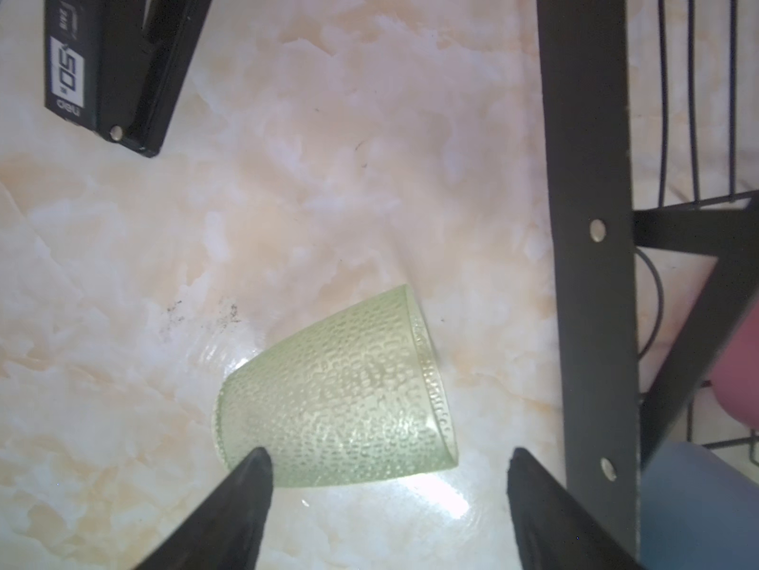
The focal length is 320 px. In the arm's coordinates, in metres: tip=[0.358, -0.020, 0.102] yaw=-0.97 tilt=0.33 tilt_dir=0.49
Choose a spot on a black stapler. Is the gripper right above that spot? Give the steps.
Black stapler: pixel (118, 46)
Spot straight below the gripper: (376, 353)
Gap right in the picture: about -0.106 m
Gap up in the picture: about 0.137 m
Picture right, in the arm's axes = (cos(yaw), sin(yaw)) = (cos(-0.97), sin(-0.97)) = (0.565, -0.825)
Picture up, in the arm's axes = (-sin(yaw), cos(yaw)) = (0.825, 0.565)
Move = gap right * picture right + gap up * picture up = -0.106 * (0.565, -0.825) + 0.137 * (0.825, 0.565) = (0.053, 0.165) m
Goal = tip + move = (0.358, -0.020) + (0.053, 0.165) = (0.411, 0.145) m
Length of the move = sqrt(0.053^2 + 0.165^2) = 0.173 m
Lined up (within 0.02 m)? 0.173 >= 0.02, so no
